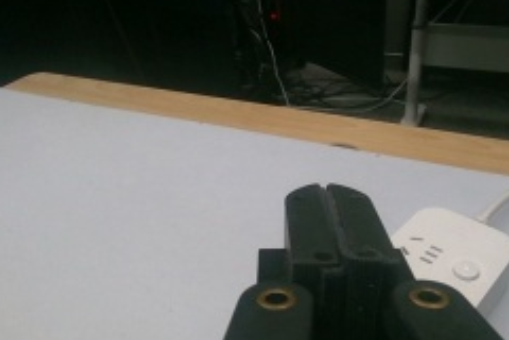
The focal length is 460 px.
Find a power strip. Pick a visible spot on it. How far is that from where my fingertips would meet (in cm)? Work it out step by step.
Where the fingertips would meet: at (309, 220), depth ≈ 11.2 cm
Power strip: at (459, 251), depth ≈ 28.3 cm
Ahead = object depth - fingertip depth = 28.3 - 11.2 = 17.1 cm
Right of the fingertips ≈ 10.6 cm
Down from the fingertips ≈ 3.0 cm
Distance = √(ahead² + right² + down²) = √(17.1² + 10.6² + 3.0²) = 20.3 cm
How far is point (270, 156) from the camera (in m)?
0.448
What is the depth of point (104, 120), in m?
0.545
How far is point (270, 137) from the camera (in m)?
0.480
